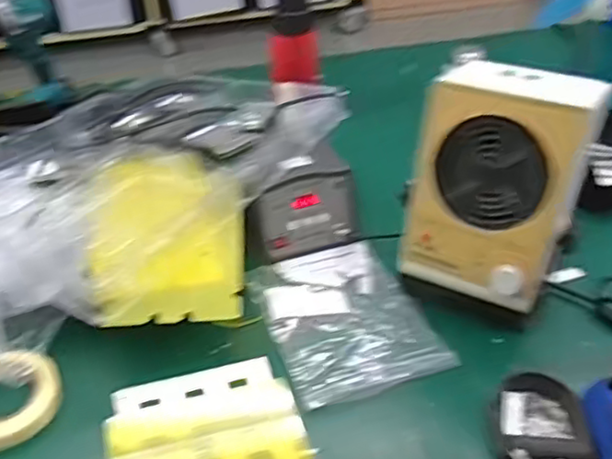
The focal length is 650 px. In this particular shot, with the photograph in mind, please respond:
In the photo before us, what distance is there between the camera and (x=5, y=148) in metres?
0.805

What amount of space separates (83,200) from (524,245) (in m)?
0.484

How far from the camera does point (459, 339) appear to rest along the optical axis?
69.6 centimetres

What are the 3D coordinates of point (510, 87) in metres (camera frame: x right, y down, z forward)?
(0.188, -0.129, 0.648)

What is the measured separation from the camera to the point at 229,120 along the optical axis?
2.866 ft

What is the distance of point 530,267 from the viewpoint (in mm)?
651

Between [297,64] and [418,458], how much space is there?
65.3cm

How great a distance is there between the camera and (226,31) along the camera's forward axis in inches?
111.16

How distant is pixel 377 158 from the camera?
137.6cm

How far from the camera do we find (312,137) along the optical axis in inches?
33.24

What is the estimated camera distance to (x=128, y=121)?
90.4 centimetres

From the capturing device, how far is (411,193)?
69.7cm

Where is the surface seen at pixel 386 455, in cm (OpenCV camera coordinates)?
(7.3, 21.0, 58.9)

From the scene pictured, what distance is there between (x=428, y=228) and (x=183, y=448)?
0.364 metres

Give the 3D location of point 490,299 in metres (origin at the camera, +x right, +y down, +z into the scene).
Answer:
(0.186, 0.074, 0.679)
